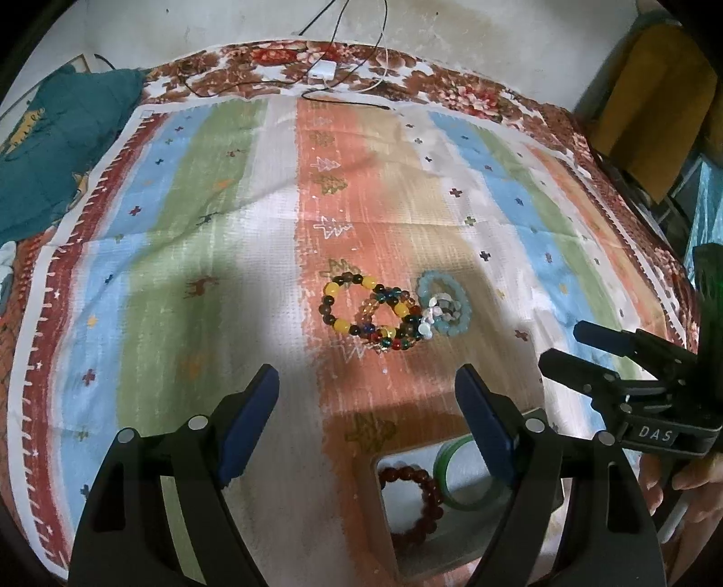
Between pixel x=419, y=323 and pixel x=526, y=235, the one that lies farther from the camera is pixel x=526, y=235.
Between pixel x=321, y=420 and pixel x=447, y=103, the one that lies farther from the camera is pixel x=447, y=103.
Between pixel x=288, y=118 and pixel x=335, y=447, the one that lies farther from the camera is pixel x=288, y=118.
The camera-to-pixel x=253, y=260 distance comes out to 26.0 cm.
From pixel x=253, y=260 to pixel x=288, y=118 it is 32.4 cm.
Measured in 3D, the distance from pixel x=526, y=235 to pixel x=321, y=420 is 38.6 cm.
